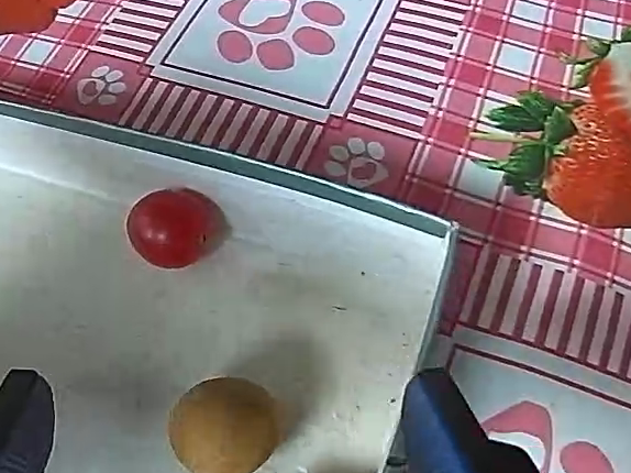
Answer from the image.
The camera is separated from the longan by 150 mm.
To fit around the longan, the fingers should spread 27 mm.
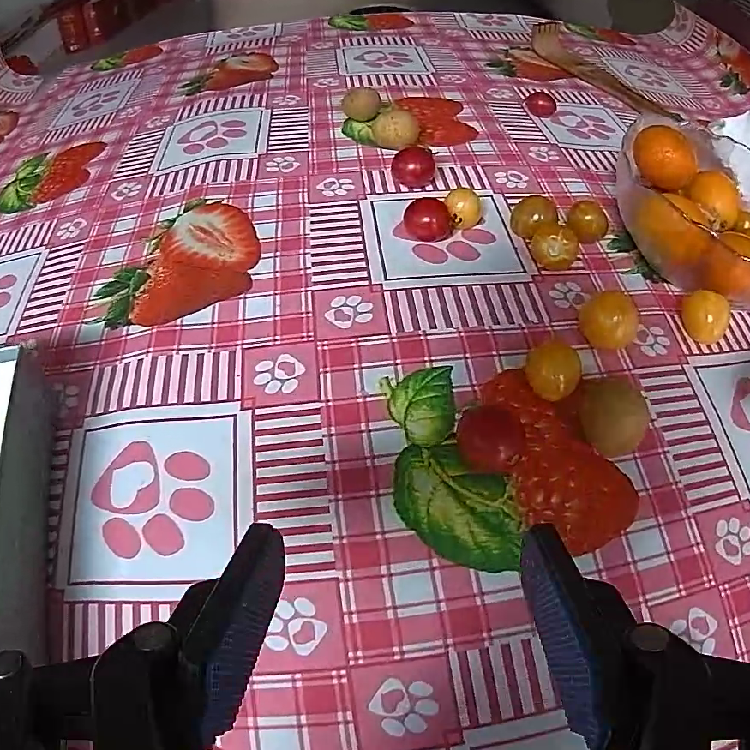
The camera is separated from the white tray by 134 mm.
To fit around the yellow fruit located at (x=555, y=368), the fingers should spread 21 mm.
